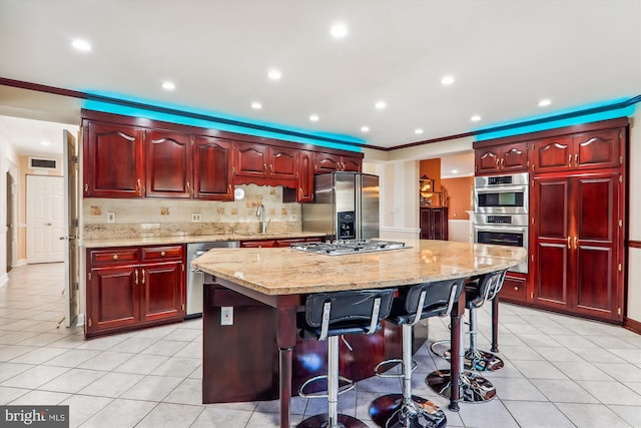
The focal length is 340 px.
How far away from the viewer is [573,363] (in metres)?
2.78

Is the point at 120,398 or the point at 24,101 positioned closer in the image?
the point at 120,398

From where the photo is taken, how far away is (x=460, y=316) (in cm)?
209

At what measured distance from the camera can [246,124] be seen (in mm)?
4508

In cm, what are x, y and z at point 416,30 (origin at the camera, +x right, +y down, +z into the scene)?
(63, -121, 223)

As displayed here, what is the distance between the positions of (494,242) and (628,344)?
1.75 meters

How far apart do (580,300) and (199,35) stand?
15.5 ft

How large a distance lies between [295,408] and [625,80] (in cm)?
389

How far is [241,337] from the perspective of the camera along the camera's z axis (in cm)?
219

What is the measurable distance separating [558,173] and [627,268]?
1233 millimetres

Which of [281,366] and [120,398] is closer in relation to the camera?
[281,366]

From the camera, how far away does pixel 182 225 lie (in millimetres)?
4379

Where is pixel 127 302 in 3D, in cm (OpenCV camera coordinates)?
(-193, 88, 339)

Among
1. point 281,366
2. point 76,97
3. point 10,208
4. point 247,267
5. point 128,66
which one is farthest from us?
point 10,208

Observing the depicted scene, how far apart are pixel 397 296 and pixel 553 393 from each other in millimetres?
1406

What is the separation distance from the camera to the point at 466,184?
11.9 metres

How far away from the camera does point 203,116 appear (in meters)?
4.13

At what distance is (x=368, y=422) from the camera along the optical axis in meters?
1.97

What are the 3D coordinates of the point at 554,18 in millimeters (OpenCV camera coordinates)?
(1443, -1205, 2092)

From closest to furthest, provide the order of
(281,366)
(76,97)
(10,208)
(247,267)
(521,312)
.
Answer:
(281,366), (247,267), (76,97), (521,312), (10,208)

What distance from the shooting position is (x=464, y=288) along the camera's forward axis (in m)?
2.13

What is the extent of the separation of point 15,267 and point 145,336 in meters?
6.16
